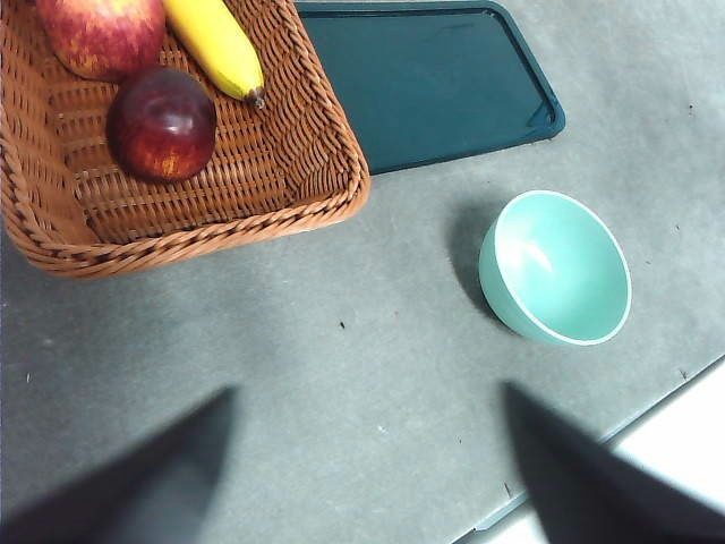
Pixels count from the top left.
Query: lateral delta fingertips to the dark tray @ (431, 92)
(in centimetres) Digits only. Use signs: + is right.
Result: 5.3
Query: 18 cm forward along the gripper axis — would that still leave it short of the empty teal bowl @ (555, 266)? Answer yes or no.
Result: Yes.
Query: Is the banana @ (218, 48) or the plum @ (162, 126) nearer my end effector?
Result: plum
Query: How far must I translate sideways so my jaws align with the empty teal bowl @ (555, 266), in centimetres? Digits only. Count right as positive.
Result: 15.6
Query: Aligning with the red apple @ (103, 34). Lateral correction? Vertical correction, in centimetres? Digits only. Positive means right and down.
Result: -15.1, -9.5
Query: What's the forward offset of the dark tray @ (431, 92) from the fingertips along the tool axis, in centimetres? Digits only.
Result: 38.7
